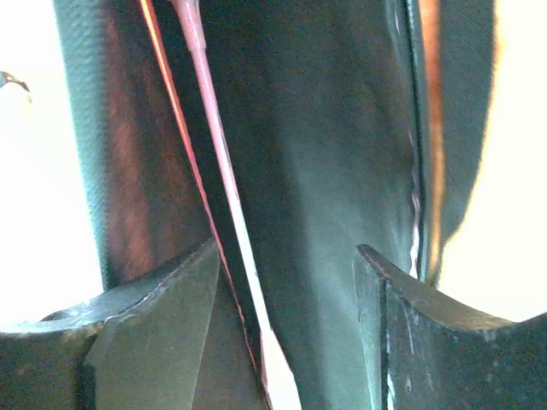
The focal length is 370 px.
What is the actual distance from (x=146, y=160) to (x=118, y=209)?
0.062ft

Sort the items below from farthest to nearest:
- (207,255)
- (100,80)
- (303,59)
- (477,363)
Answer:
(303,59) → (207,255) → (100,80) → (477,363)

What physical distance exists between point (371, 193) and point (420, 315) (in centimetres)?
11.3

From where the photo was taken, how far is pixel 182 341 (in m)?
0.107

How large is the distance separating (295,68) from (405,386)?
13.5 cm

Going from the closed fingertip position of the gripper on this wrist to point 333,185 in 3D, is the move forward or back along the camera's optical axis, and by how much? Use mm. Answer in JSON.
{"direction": "forward", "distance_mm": 33}

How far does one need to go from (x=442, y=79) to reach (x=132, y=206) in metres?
0.123

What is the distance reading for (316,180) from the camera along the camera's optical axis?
18.3 centimetres

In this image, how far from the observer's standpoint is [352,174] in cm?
17.8

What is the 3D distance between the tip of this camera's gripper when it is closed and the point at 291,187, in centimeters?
4.4

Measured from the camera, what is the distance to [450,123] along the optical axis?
144 mm

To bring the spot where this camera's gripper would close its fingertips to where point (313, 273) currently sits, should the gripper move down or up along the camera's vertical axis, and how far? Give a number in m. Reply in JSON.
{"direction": "down", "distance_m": 0.021}

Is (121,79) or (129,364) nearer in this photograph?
(129,364)

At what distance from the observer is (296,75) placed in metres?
0.164

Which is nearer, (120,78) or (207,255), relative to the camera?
(120,78)

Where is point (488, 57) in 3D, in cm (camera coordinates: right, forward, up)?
(7.6, 12.3, 5.2)

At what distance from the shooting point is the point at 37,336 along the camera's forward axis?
0.166ft

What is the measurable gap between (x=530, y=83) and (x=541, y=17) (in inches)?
0.79

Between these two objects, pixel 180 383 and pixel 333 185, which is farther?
pixel 333 185

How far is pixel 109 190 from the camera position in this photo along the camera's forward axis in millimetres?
111

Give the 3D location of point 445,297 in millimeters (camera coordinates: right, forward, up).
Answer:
(41, 84, -22)

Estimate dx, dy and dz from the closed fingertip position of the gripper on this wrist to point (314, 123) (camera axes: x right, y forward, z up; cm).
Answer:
(1.5, 2.3, 5.6)

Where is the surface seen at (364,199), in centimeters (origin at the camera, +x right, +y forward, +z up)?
(4.6, 18.1, 0.3)

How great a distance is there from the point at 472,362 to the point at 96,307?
75 mm

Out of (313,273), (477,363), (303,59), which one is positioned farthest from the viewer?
(313,273)

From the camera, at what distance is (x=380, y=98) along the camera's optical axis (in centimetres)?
15.8

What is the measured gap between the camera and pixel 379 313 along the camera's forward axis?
0.310 feet
